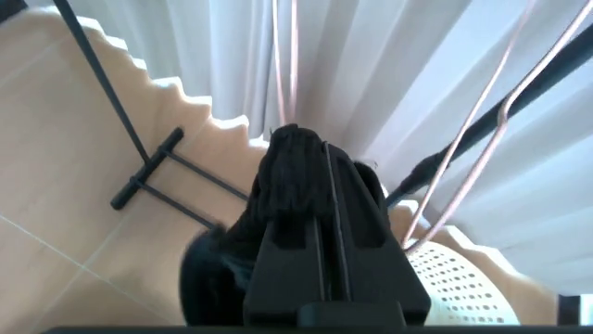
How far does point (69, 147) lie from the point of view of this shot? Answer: About 121.4cm.
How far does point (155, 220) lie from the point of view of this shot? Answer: About 114.1cm.
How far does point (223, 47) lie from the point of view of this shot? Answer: About 101.0cm.
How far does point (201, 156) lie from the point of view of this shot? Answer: About 127.9cm.
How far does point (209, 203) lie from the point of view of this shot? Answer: About 119.7cm.
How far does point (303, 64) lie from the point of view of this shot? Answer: About 94.2cm.
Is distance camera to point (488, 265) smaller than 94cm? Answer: No.
